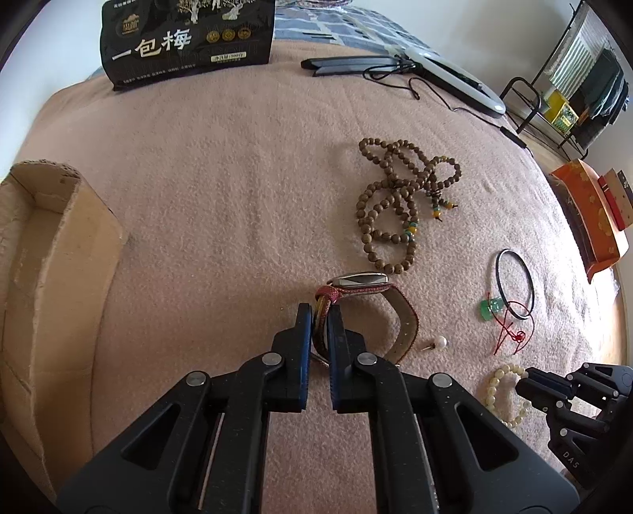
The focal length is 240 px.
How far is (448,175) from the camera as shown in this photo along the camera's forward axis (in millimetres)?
210

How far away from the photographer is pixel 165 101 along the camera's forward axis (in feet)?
0.647

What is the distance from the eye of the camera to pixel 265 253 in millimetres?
145

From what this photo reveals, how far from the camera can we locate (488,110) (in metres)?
0.318

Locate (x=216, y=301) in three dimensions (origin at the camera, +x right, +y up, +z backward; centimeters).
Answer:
(-5.7, -3.0, -12.8)

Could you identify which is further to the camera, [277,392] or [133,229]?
[133,229]

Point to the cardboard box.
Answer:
(59, 237)

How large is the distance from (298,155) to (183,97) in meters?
0.166

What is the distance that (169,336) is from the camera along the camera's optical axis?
0.374ft

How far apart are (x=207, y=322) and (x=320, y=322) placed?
6.4cm

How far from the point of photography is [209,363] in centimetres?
11.3

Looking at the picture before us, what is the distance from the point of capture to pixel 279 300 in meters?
0.135

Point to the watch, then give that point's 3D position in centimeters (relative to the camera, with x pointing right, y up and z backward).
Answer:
(370,286), at (2.8, -1.9, -12.5)

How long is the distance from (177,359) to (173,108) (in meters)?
0.237

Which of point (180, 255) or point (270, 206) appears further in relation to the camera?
point (270, 206)

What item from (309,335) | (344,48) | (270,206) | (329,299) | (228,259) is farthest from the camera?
(344,48)

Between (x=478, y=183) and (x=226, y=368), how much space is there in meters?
0.283

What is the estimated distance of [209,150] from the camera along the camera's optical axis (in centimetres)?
17.3

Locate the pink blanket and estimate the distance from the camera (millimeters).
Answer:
[237, 198], 158 millimeters

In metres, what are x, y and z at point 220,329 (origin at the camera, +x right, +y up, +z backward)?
(-0.054, -0.044, -0.122)
